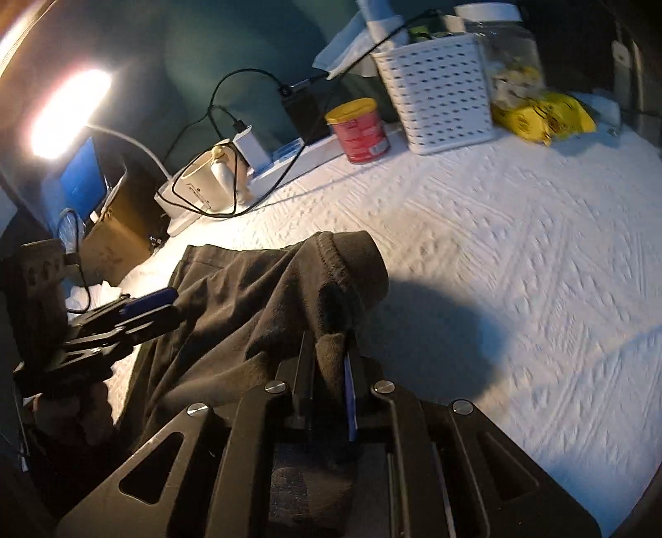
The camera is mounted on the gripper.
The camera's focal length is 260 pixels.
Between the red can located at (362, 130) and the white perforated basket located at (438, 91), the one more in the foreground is the white perforated basket.
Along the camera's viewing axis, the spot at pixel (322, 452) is 3.2 in out.
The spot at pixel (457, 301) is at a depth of 5.2 in.
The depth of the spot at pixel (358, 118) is 8.8 in.
